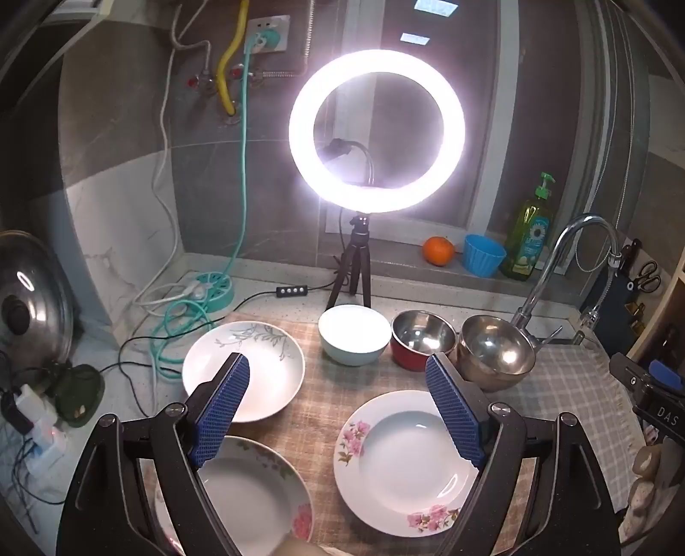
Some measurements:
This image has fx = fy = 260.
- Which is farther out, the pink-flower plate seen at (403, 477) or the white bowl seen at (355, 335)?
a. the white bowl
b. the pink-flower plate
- a
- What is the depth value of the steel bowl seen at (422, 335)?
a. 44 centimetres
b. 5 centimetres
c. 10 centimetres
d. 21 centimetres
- a
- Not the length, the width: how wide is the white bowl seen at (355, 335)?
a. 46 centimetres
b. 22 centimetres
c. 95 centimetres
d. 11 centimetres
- d
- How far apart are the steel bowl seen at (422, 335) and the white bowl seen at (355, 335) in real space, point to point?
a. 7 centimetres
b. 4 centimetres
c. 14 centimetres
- c
